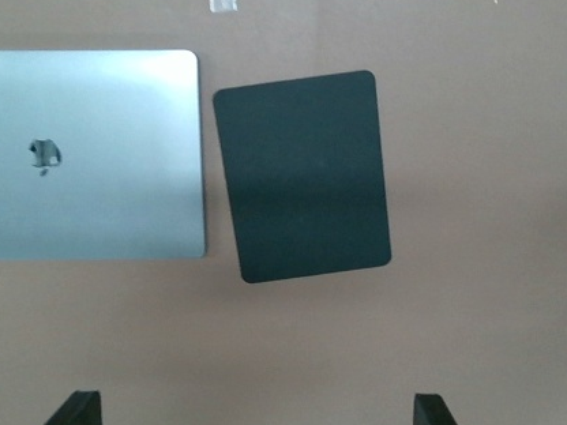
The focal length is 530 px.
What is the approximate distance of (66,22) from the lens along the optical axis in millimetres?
506

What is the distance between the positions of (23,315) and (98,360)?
9.4 centimetres

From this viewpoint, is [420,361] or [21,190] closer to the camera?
[21,190]

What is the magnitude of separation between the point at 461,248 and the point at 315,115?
0.698 ft

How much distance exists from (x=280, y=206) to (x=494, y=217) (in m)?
0.228

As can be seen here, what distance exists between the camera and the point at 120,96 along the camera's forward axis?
1.689ft

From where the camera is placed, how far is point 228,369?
597mm

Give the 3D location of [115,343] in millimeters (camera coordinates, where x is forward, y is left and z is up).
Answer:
(588, 186, -146)

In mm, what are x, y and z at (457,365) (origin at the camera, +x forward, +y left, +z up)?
(599, -198, -175)

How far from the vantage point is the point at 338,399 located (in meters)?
0.608

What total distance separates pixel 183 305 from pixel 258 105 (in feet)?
0.755

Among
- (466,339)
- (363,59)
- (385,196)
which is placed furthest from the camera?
(466,339)

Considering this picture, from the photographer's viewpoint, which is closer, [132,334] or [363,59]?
[363,59]

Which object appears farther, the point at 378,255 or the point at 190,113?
the point at 378,255

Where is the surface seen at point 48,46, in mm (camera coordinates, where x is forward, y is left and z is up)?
(511, 228, 161)

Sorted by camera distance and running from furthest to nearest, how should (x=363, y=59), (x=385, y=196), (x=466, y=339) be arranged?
(x=466, y=339), (x=385, y=196), (x=363, y=59)

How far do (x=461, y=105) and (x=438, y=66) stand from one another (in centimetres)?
4.7

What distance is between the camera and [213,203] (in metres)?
0.550

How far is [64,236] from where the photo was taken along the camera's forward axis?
55.0cm

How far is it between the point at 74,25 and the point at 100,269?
248mm

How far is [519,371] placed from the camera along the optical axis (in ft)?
1.972

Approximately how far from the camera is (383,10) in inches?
19.91

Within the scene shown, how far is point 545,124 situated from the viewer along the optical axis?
534mm
